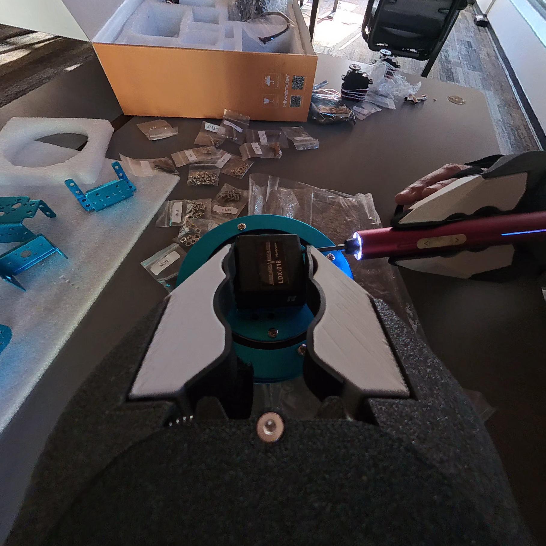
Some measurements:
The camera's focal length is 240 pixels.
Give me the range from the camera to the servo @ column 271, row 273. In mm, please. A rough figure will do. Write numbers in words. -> one hundred thirty-seven millimetres
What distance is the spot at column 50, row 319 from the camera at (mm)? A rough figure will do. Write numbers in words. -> two hundred seven millimetres
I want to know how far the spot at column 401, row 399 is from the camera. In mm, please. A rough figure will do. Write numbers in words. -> sixty-one millimetres
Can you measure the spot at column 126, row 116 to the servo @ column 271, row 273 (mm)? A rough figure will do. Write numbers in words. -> four hundred four millimetres
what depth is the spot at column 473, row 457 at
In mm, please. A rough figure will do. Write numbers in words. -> fifty-one millimetres
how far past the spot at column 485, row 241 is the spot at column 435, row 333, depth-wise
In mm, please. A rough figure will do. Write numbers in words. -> seventy-three millimetres
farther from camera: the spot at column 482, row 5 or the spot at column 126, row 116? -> the spot at column 482, row 5
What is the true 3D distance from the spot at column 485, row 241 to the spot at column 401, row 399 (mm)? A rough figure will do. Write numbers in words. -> one hundred fifty-eight millimetres
